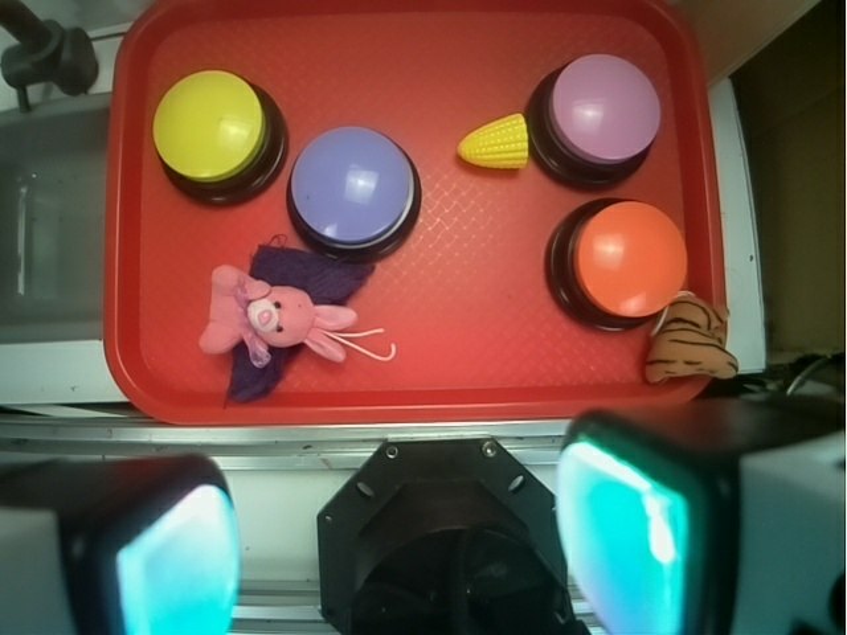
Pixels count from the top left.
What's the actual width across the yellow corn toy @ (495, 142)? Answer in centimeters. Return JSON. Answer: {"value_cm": 2.8}
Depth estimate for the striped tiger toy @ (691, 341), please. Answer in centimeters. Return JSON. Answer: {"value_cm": 26.8}
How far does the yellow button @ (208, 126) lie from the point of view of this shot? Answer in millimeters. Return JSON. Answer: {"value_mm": 259}
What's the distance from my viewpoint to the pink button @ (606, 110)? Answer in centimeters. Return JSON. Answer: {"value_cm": 26.2}
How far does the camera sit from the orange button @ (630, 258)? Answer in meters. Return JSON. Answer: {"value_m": 0.259}
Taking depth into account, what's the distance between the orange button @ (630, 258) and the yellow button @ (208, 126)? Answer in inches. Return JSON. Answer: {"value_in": 10.6}
